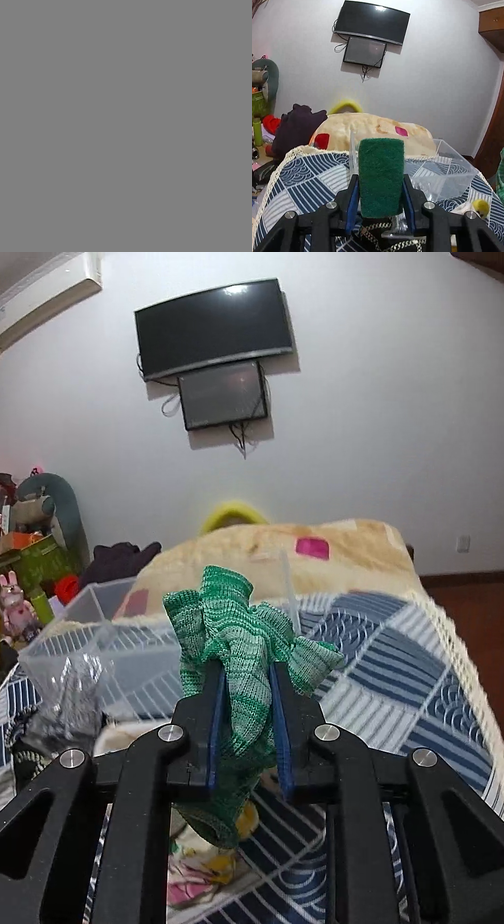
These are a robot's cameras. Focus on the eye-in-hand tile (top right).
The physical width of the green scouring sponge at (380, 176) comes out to 0.032 meters.
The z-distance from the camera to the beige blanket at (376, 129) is 0.760 meters.
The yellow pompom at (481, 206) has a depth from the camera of 0.202 meters.
